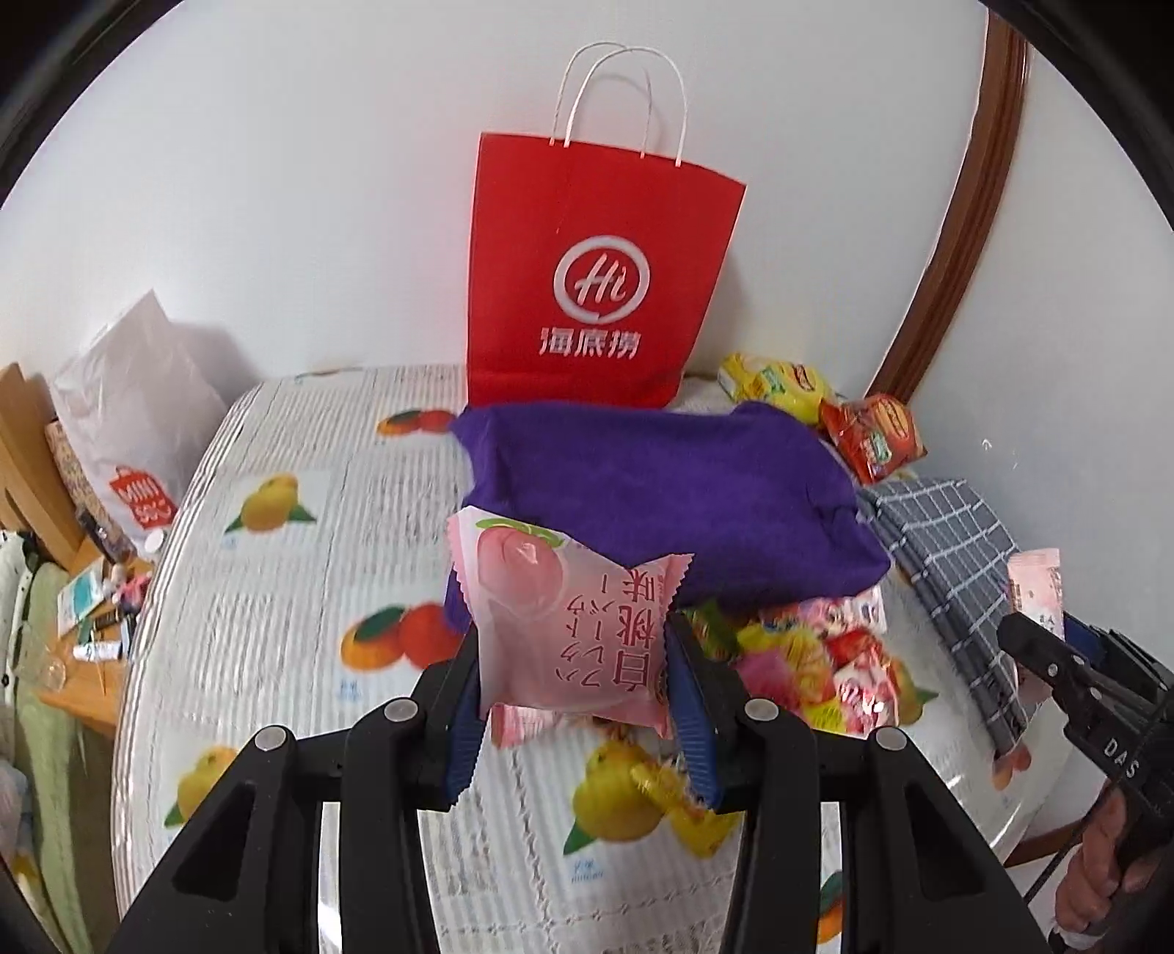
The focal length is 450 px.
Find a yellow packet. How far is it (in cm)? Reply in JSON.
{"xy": [792, 389], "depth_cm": 51.7}
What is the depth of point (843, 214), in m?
0.429
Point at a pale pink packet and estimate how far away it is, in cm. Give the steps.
Location: (569, 624)
Edges: (549, 709), (569, 538)
Size in pixels = √((569 - 549)² + (709 - 538)²) = 172 px
True size ≈ 4.5 cm
Distance = focal length × true size / size in pixels = 450 × 4.5 / 172 = 11.8 cm
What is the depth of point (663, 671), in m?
0.112
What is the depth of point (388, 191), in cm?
33.9
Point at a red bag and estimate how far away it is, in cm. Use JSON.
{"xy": [596, 249], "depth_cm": 33.2}
